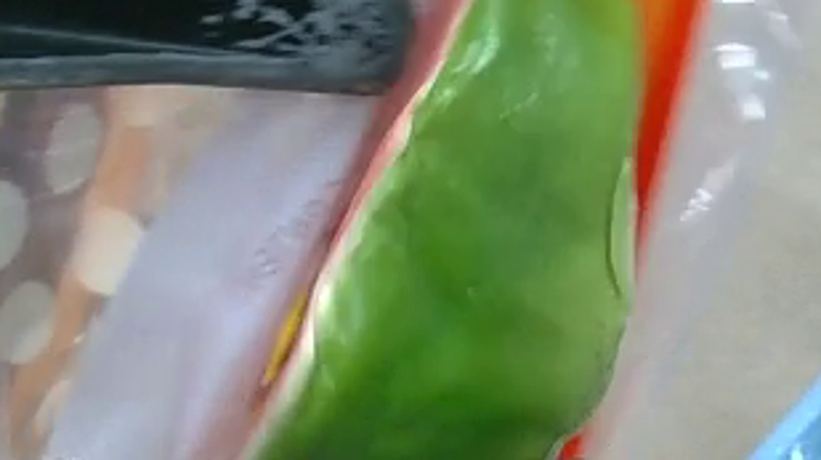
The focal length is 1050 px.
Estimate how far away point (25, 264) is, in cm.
33.5
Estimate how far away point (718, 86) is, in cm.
36.3
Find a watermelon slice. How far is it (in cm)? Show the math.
Pixel: (458, 320)
Edges: (348, 206), (624, 331)
Apparent size = √((624 − 348)² + (331 − 206)²) = 303 px
Actual size ≈ 3.8 cm
Distance from the camera = focal length × actual size / apparent size = 1050 × 3.8 / 303 = 13.2 cm
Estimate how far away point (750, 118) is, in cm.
35.5
